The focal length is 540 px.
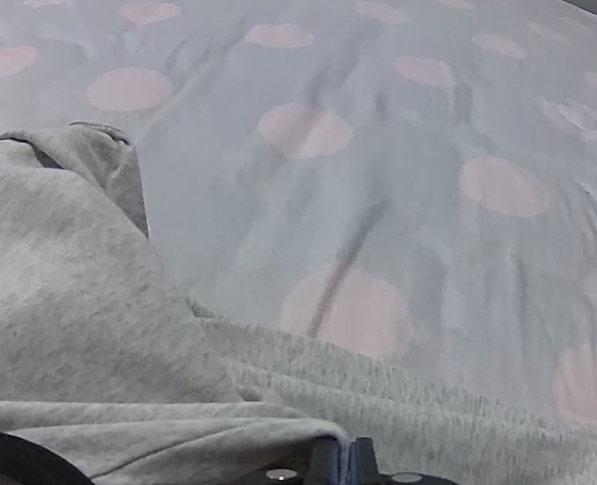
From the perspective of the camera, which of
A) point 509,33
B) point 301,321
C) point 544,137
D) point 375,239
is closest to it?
point 301,321

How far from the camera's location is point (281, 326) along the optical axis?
0.255 m

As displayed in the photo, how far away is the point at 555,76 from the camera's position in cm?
57.5

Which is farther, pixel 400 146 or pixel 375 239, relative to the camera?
pixel 400 146

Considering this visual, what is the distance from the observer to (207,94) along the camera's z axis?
0.411 meters

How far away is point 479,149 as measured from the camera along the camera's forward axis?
402 millimetres

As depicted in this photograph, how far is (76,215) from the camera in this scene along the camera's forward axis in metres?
0.162

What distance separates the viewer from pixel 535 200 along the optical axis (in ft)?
1.189

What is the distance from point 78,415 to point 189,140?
0.260 m

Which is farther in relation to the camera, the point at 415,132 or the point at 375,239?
the point at 415,132

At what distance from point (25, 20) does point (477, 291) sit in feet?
1.757

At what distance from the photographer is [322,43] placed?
51.9cm

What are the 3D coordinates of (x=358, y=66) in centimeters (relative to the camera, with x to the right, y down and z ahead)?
(5.2, -16.4, 48.7)

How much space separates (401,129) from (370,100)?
1.80 inches

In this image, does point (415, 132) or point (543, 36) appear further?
point (543, 36)

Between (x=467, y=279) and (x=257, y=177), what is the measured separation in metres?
0.140

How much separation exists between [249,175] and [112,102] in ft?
0.457

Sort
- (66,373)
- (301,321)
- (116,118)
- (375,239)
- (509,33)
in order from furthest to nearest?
(509,33) → (116,118) → (375,239) → (301,321) → (66,373)

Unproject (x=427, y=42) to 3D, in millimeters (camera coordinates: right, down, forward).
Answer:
(137, -226, 571)

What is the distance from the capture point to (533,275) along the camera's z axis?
309mm

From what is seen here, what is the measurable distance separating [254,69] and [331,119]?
10.1 centimetres

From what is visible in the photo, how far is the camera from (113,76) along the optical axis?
0.422m

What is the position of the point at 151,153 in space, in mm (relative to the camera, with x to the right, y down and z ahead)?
(-95, -58, 343)
